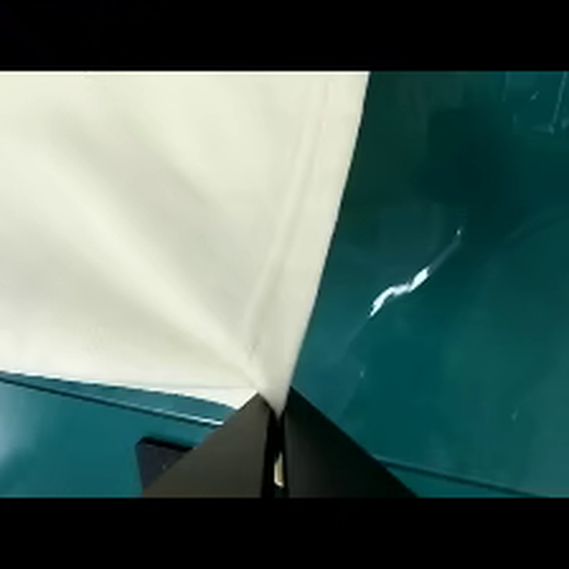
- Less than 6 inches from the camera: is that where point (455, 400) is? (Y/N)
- N
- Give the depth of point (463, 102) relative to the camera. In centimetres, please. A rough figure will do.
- 21 centimetres, roughly.
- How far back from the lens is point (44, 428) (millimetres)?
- It's 385 millimetres away.
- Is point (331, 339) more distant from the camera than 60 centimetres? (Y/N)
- N
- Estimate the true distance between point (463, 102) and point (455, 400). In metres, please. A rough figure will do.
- Around 0.13 metres.
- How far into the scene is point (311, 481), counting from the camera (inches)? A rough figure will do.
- I'd estimate 4 inches.
